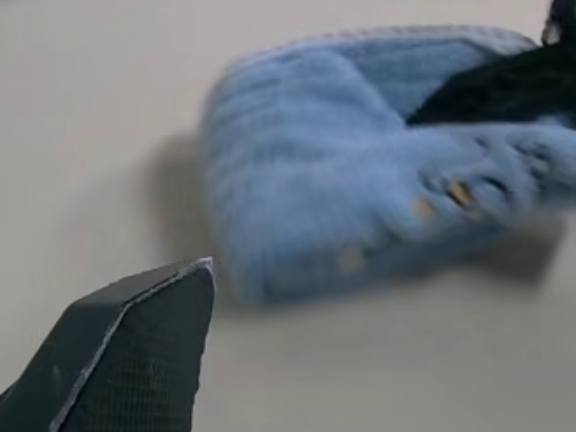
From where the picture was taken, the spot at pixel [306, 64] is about 0.25 m away.
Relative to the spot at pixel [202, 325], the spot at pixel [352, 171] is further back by 0.12 m.
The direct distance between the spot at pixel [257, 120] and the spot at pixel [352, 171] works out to 0.04 m.
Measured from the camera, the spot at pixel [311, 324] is 0.23 m away.
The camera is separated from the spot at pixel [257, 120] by 0.24 m.
